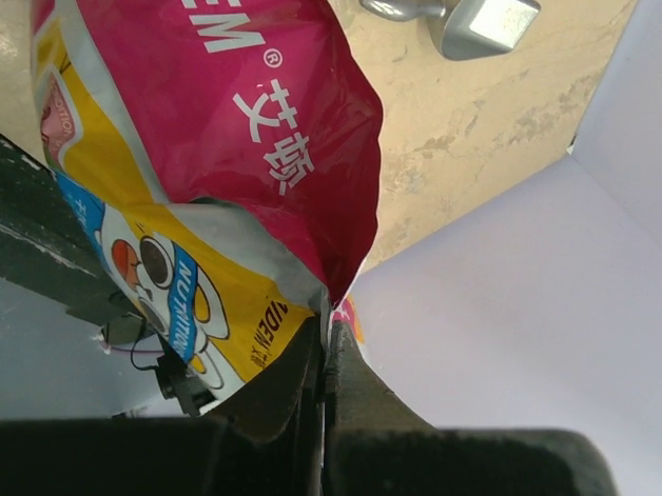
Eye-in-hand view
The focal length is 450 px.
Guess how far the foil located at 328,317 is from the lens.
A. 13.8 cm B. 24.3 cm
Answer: A. 13.8 cm
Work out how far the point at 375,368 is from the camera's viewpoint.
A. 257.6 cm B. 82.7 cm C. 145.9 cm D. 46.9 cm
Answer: B. 82.7 cm
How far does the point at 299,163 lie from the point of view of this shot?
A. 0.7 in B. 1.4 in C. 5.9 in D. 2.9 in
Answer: C. 5.9 in
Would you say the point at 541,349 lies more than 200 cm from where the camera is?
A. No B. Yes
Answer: A. No
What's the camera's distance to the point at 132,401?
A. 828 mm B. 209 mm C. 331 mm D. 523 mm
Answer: A. 828 mm
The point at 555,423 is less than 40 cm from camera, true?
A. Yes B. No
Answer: B. No
